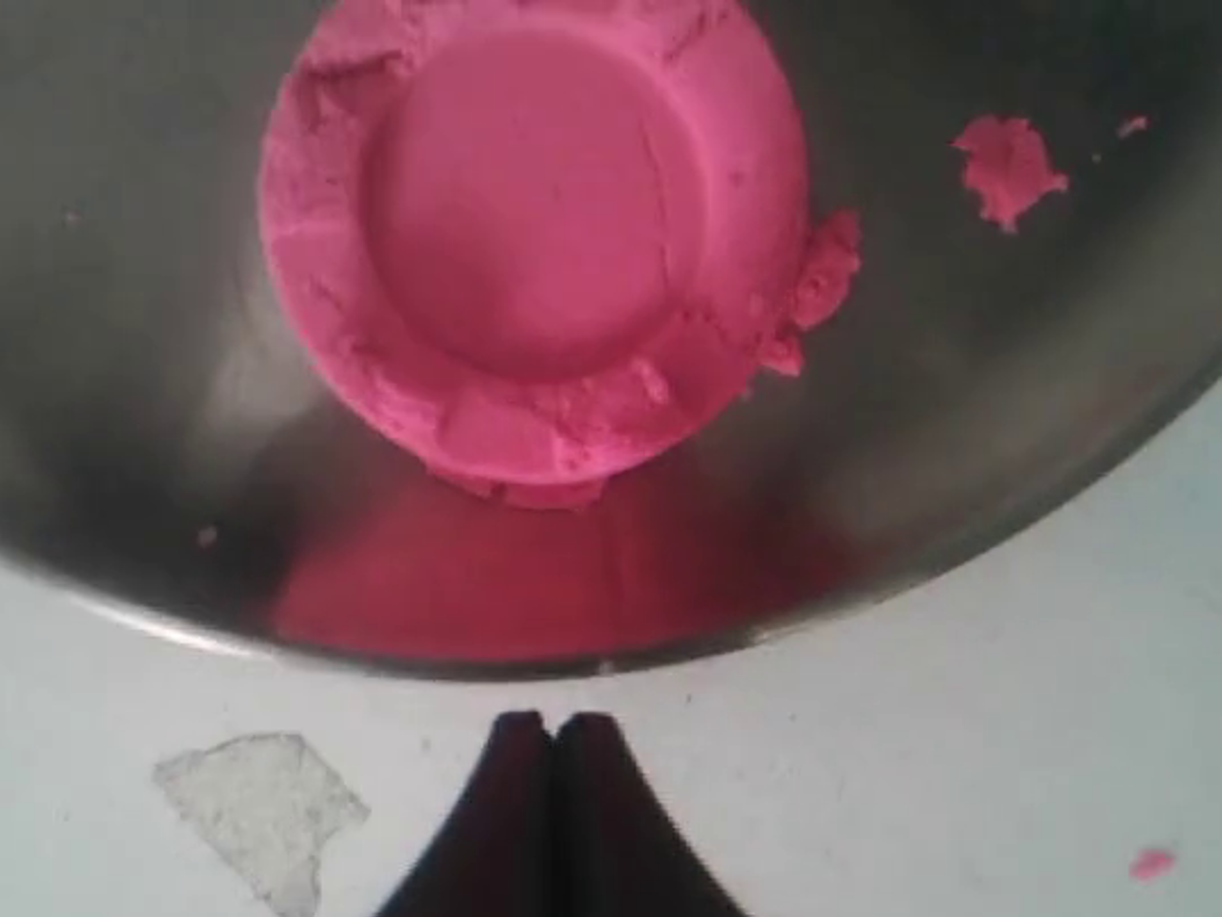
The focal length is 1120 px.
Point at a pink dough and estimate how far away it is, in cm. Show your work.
Location: (1008, 169)
Edge pixels: (976, 119), (1030, 206)
Apparent size = √((1030 − 976)² + (206 − 119)²) = 102 px
Real size ≈ 1.4 cm
Distance from the camera = focal length × real size ÷ apparent size = 1120 × 1.4 ÷ 102 = 15.4 cm
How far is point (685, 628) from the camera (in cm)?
15.3
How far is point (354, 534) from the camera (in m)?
0.155
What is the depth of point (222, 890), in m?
0.167
